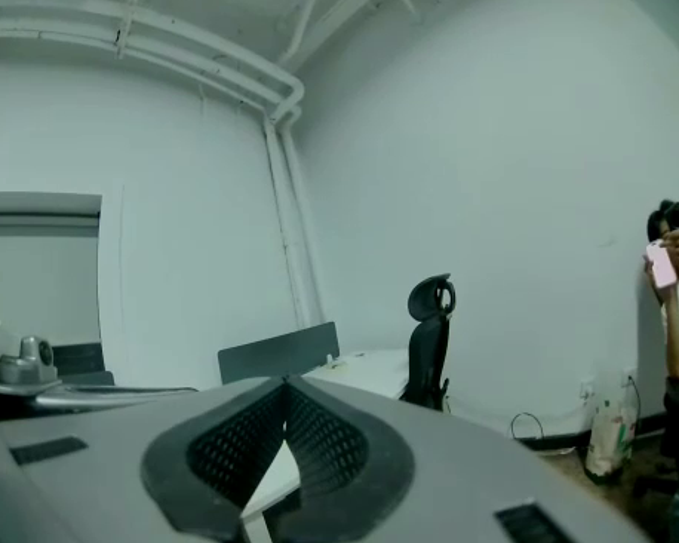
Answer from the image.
Say whether the spot at pixel (223, 132) is located less than 0.6m from the camera that shot this.
no

0.6m — is the spot at pixel (234, 146) closer than that to the camera?
no

I'd like the distance from the camera to the spot at pixel (421, 183).
about 1.34m

distance from camera to the spot at pixel (441, 172)?
about 1.28m

The spot at pixel (267, 202) — depth?
about 1.47m

I'm checking: the spot at pixel (408, 74) further than 0.6m from the camera?
yes

Where along the depth axis is the spot at pixel (83, 224), counting from the camera?
about 0.64m

